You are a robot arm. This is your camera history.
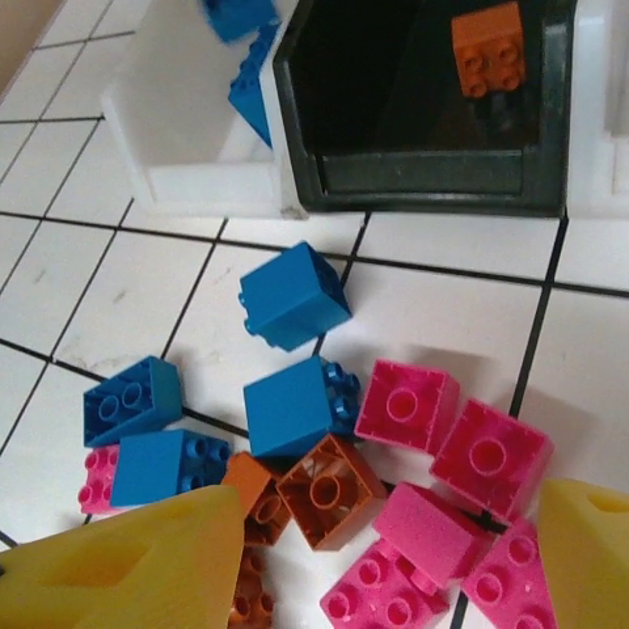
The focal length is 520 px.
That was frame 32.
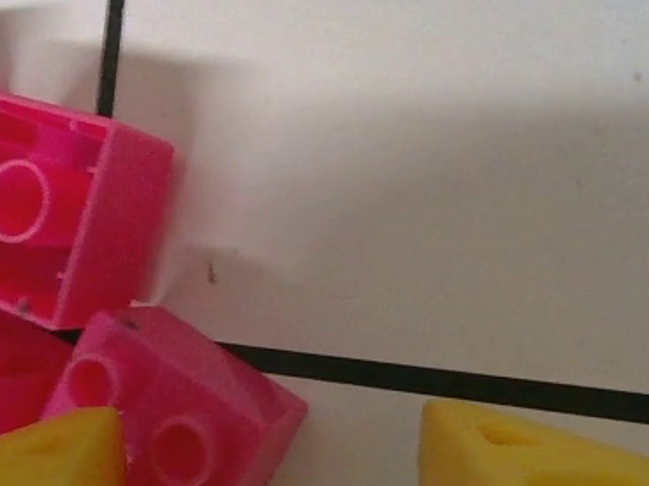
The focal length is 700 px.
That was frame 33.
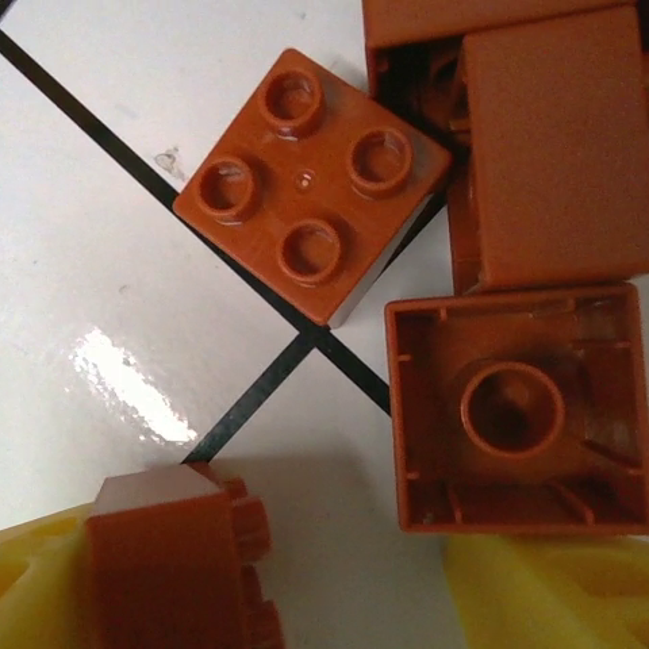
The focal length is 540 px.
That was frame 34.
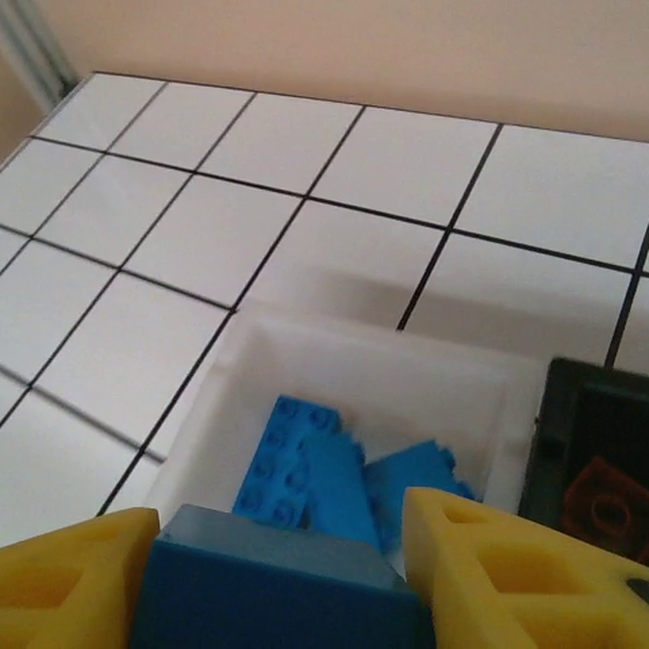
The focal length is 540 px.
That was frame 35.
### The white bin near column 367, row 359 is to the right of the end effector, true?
Yes.

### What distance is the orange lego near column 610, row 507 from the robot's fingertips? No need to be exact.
0.17 m.

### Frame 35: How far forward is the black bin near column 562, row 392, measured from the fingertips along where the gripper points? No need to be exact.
0.08 m.

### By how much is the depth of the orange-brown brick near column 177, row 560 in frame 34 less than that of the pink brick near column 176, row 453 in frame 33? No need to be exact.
0.02 m.

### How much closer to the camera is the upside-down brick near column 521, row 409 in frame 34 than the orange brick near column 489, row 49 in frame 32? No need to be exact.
0.17 m.

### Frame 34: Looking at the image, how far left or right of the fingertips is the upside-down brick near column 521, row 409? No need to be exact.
0.03 m right.

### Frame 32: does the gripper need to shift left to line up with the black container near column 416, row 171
No.

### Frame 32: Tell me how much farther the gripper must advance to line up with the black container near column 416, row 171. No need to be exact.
0.15 m.

